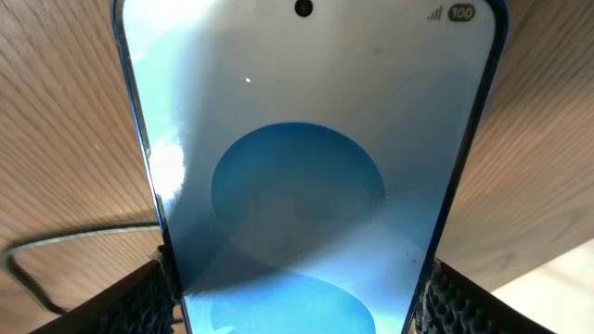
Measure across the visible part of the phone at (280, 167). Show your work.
True span ≈ 7.5 cm
Opposite edges: (147, 167), (462, 167)
Span in pixels = 462 - 147 = 315 px
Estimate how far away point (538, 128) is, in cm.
15.4
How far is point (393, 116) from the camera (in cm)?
6.3
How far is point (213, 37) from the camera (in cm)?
5.8
